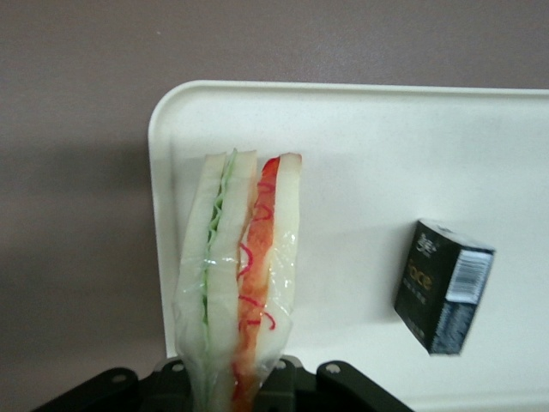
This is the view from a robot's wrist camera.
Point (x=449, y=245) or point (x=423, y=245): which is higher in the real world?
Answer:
point (x=449, y=245)
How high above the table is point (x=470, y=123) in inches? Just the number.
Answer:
0.0
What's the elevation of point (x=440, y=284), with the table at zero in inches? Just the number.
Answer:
1.7
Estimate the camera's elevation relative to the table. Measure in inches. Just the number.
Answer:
8.8
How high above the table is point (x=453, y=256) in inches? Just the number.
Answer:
1.8
